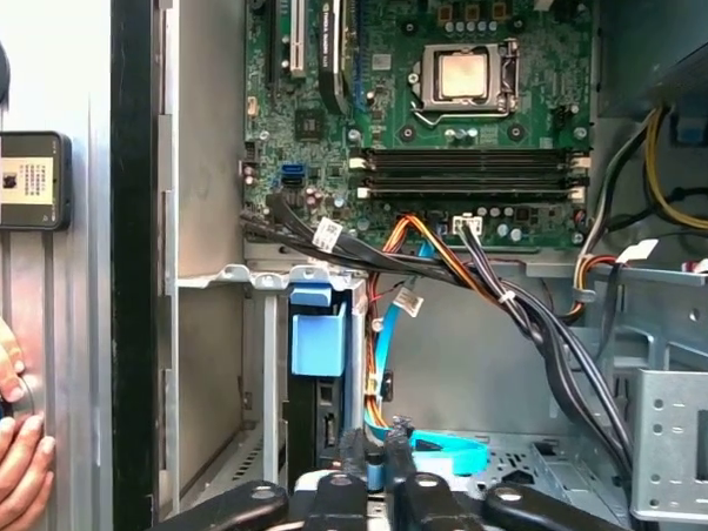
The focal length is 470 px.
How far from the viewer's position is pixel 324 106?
1.113 feet

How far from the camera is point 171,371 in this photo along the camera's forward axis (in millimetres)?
197

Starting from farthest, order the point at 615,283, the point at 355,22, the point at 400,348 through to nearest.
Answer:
1. the point at 400,348
2. the point at 355,22
3. the point at 615,283

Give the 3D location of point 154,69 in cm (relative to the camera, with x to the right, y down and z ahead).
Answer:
(-8.2, -8.1, 18.9)

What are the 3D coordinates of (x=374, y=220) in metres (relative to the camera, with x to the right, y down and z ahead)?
(0.015, -0.033, 0.336)

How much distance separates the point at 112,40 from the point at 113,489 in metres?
0.188

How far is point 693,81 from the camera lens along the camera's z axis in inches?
10.20

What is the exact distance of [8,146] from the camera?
0.367 meters

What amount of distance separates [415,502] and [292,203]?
9.53 inches

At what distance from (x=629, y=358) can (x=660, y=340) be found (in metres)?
0.101

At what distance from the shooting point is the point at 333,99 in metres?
0.280

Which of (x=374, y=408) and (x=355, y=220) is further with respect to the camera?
(x=355, y=220)

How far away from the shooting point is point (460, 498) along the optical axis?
10.9 centimetres

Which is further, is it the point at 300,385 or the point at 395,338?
the point at 395,338

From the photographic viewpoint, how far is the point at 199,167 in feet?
0.894

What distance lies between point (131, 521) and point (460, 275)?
0.208m

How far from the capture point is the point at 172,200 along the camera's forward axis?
0.194 meters

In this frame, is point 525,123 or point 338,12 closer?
point 338,12

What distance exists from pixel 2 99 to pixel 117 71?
280 mm

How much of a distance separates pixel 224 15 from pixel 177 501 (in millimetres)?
290

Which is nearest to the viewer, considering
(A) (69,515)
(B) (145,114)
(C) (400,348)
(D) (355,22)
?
(B) (145,114)

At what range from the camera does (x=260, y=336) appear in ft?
1.187

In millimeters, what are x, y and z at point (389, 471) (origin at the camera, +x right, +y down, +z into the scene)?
(10, 57, 128)
